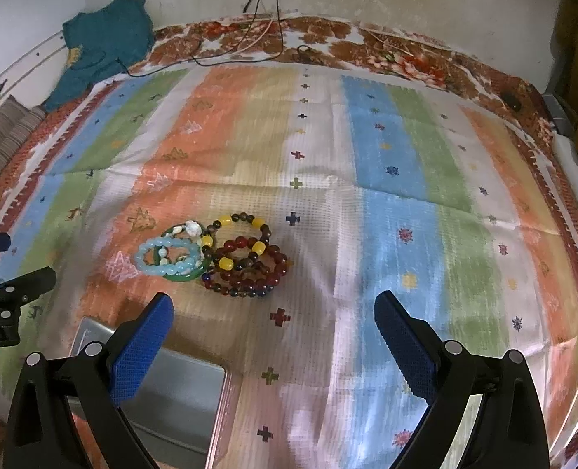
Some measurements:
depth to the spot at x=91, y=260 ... 0.246 meters
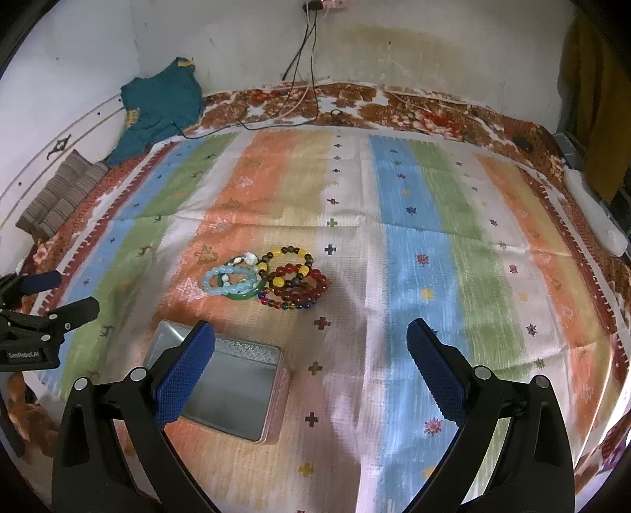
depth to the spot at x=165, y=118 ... 0.694 meters
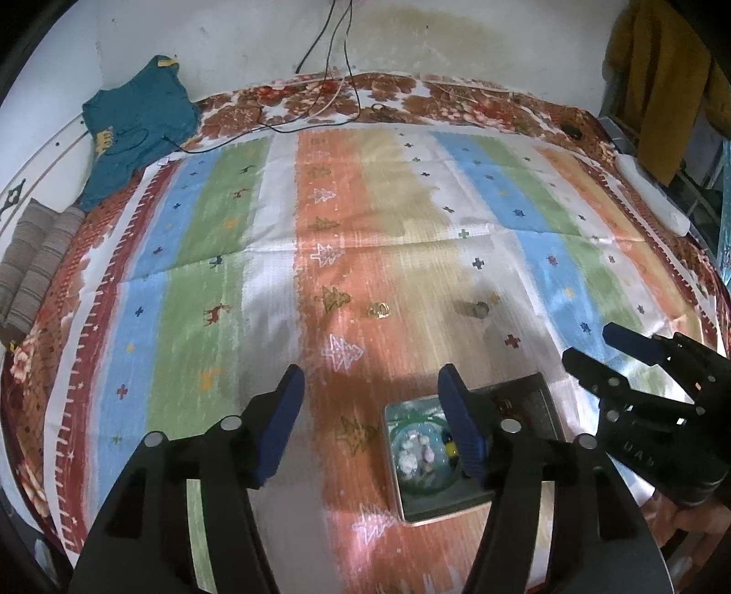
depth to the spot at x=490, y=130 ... 0.655 meters
